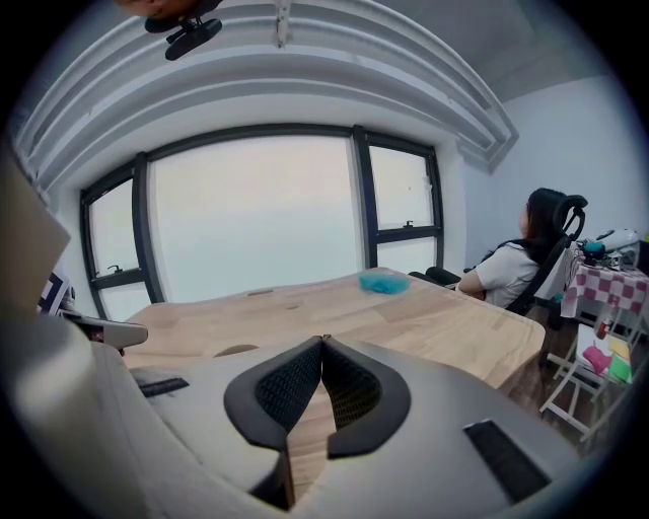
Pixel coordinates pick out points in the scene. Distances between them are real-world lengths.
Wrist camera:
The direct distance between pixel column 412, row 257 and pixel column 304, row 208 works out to 107.1 centimetres.
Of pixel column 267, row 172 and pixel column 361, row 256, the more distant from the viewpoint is pixel column 361, row 256.
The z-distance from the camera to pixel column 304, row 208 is 101.7 centimetres.
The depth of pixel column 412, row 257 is 133.3 centimetres.
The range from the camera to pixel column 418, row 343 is 26.8 centimetres.
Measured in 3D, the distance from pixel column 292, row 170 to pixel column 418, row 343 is 111.8 centimetres.
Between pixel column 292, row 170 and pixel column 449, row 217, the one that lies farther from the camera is pixel column 449, row 217.
